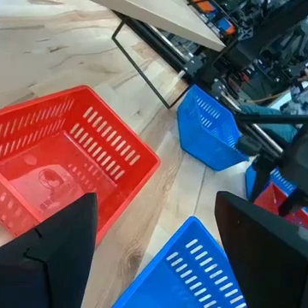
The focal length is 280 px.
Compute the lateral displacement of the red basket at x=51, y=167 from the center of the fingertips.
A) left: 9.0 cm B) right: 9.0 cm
A) left: 9.0 cm
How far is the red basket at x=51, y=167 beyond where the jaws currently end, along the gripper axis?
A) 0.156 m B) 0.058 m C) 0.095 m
A) 0.156 m
